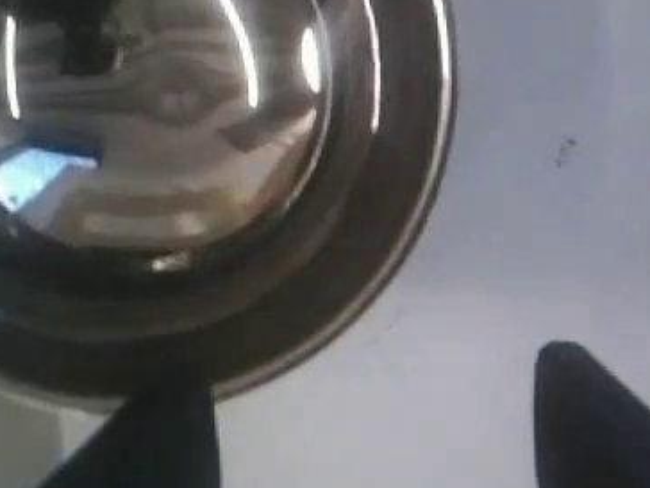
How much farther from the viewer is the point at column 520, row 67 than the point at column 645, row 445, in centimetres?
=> 12.1 cm
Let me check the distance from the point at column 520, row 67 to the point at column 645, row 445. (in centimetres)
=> 13.7 cm
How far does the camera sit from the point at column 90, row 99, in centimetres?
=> 18.0 cm
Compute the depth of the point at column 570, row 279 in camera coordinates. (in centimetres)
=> 21.1 cm
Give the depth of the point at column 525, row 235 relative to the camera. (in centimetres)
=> 21.1 cm
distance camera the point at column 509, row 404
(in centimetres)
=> 21.3 cm
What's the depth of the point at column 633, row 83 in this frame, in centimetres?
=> 20.9 cm
